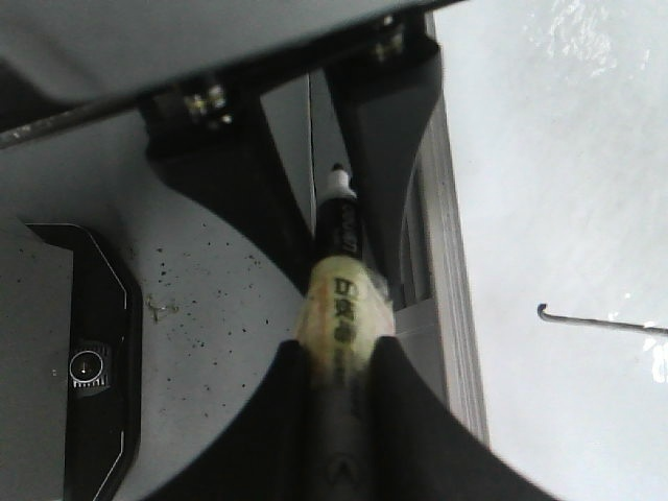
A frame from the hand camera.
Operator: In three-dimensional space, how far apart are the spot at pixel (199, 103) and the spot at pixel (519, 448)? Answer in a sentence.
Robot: It comes to 0.214 m.
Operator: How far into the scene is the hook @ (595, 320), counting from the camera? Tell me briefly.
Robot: 0.230 m, roughly.
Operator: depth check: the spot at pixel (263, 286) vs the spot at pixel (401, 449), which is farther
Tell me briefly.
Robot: Farther: the spot at pixel (263, 286)
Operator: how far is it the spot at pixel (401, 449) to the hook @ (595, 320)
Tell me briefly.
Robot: About 0.189 m.
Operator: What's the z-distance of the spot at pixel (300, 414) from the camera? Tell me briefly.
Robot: About 0.085 m.
